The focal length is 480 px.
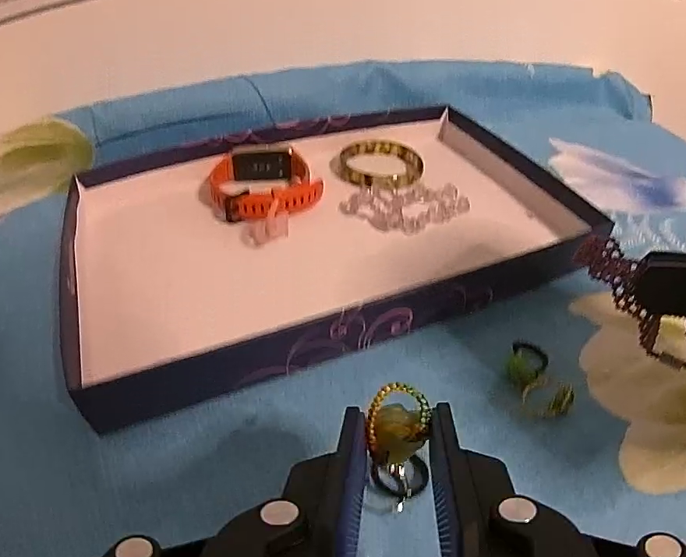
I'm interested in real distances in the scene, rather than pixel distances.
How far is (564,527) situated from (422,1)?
0.46 m

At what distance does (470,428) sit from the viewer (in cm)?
18.7

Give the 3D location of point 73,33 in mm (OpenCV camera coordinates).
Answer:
(-220, -195, 303)

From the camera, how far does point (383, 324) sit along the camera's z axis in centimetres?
21.2

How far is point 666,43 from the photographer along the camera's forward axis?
0.55 m

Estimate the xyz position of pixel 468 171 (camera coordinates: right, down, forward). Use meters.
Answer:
(0.095, -0.082, 0.352)

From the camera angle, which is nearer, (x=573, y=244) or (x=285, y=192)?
(x=573, y=244)

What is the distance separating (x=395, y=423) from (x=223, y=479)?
8.9cm

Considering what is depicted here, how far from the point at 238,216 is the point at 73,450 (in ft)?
0.55

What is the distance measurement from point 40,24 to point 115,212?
181 mm

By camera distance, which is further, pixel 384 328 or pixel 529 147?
pixel 529 147

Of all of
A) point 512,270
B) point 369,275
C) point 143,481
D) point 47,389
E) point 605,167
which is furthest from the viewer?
point 605,167

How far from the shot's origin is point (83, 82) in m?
0.33

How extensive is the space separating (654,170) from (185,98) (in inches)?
17.16

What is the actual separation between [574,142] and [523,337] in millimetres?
285

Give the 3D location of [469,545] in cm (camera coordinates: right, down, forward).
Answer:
(2.1, 4.5, 7.0)

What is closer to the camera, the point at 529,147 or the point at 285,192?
the point at 285,192

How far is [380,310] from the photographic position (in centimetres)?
20.4

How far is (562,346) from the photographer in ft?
0.73

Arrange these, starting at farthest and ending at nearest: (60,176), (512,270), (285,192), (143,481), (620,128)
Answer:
(620,128), (60,176), (285,192), (512,270), (143,481)

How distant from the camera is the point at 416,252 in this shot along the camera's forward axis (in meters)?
0.27

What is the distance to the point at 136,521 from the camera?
15.0cm

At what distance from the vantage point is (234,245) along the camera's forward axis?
271mm
